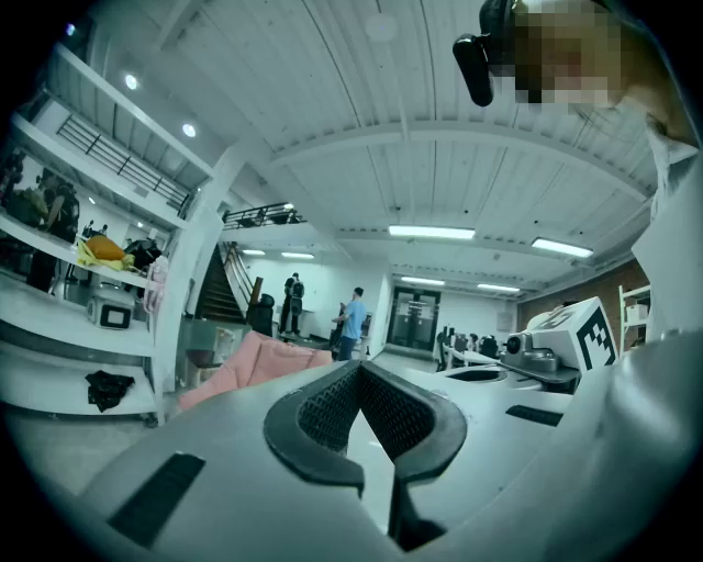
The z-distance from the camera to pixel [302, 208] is 2.5 m.
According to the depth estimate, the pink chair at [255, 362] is 0.9 m from the camera.
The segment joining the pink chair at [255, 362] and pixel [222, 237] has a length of 6.0 m.
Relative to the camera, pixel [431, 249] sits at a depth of 3.5 m.
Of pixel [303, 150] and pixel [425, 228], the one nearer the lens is pixel [303, 150].
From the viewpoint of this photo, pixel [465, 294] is 5.1 m away.
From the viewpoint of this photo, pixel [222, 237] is 4.9 m away.
